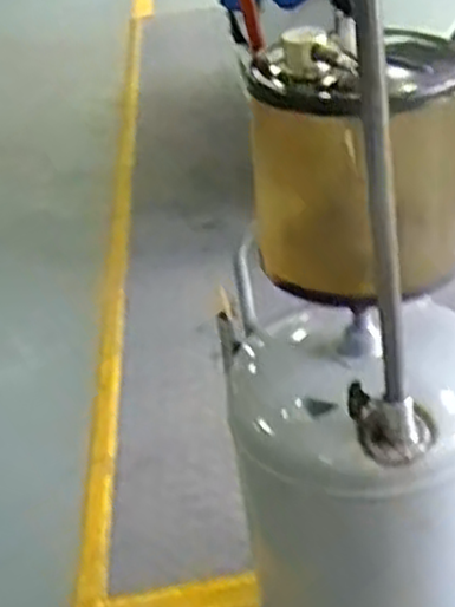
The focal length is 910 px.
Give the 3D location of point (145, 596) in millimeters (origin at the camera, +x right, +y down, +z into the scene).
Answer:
(-158, 576, 1844)

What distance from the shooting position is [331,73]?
37.40 inches

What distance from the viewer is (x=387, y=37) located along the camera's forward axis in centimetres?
86.8

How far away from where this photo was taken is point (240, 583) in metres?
1.833

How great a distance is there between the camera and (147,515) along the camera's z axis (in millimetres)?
2074

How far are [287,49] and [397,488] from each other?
0.553m

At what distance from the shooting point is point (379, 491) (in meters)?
1.141

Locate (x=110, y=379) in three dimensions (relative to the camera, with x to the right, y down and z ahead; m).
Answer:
(-0.315, 0.205, 2.525)

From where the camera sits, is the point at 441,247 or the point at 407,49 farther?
the point at 441,247

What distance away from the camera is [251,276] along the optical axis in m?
1.362

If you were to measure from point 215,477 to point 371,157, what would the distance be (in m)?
1.326

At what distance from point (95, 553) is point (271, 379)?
30.15 inches

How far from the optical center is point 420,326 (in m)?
1.321

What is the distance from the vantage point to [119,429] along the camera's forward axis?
2.251 meters

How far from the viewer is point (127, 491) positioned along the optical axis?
83.18 inches

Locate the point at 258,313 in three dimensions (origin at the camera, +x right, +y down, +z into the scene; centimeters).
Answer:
(4.7, 1.5, 139.3)

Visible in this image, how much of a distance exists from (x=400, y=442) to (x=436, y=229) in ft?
0.871

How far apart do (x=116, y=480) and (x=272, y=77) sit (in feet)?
4.452

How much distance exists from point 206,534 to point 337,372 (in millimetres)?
848
